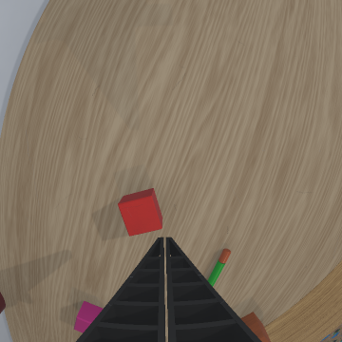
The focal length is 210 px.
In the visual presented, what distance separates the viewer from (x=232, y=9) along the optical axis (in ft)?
0.494

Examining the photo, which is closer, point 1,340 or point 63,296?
point 63,296

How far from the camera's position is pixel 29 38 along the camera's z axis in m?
0.223

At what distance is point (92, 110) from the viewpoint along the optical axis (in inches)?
6.53

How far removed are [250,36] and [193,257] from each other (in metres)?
0.219

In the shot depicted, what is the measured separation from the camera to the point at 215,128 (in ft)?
0.560

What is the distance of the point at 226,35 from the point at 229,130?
0.293ft

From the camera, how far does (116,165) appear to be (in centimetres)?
17.4

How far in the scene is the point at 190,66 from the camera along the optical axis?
0.529 ft

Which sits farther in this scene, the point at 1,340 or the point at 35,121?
the point at 1,340

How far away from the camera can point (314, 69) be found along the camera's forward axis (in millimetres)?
161

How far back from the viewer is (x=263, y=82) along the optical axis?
0.164 m

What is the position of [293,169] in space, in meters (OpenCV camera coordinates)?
(0.121, -0.001, 0.178)

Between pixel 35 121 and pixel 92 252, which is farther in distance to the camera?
pixel 92 252

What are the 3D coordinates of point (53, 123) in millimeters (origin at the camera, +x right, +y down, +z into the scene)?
(-108, -44, 167)

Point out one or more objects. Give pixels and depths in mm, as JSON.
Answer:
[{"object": "block", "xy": [141, 212], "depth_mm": 156}]

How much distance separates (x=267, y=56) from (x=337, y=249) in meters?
0.250

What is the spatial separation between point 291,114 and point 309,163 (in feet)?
0.175
